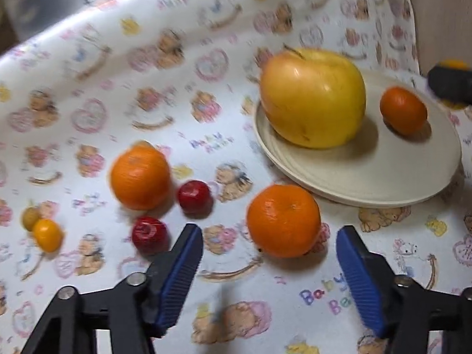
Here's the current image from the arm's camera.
Can you measure the cream plate located at (381,168) to the mandarin located at (283,221)? Give it in mm. Answer: 110
Grasp planning: width of the mandarin located at (283,221)? Give it in mm. Answer: 43
